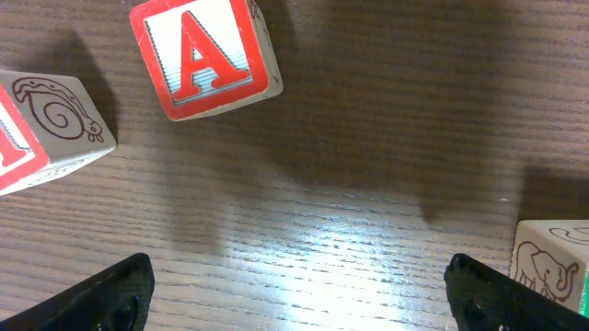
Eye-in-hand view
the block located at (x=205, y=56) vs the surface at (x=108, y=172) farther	The surface at (x=108, y=172).
